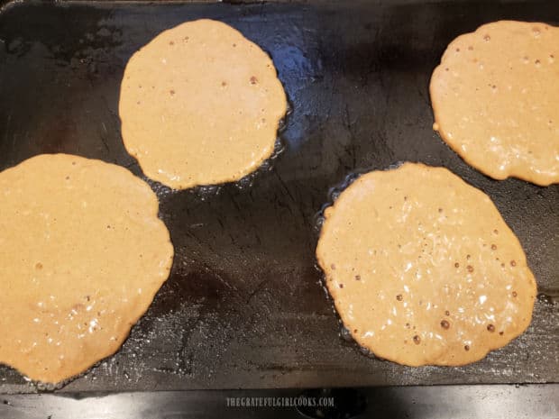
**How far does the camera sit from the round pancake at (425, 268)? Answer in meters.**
Roughly 0.361 meters from the viewpoint.

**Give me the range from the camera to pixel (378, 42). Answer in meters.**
Around 0.412 meters.

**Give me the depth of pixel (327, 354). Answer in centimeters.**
It's roughly 35.3 centimeters from the lens.

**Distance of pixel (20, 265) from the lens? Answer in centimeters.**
Maybe 36.1 centimeters.

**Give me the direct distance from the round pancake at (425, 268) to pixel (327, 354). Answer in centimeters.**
It's about 7.0 centimeters.

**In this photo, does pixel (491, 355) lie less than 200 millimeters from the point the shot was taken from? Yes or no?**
No

